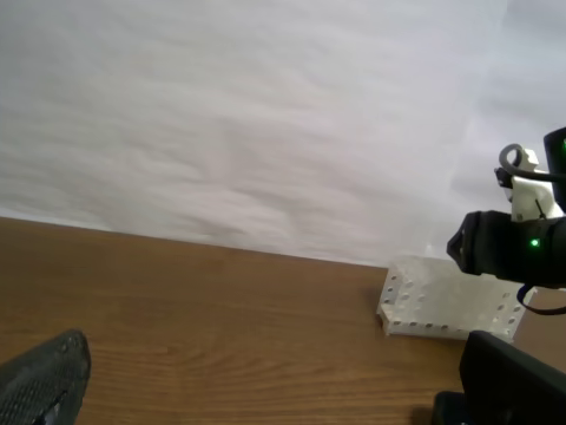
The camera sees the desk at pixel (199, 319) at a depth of 480 millimetres.
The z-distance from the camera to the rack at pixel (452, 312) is 507 millimetres.
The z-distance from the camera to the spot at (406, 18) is 532 millimetres.
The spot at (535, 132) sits 597 millimetres from the camera.
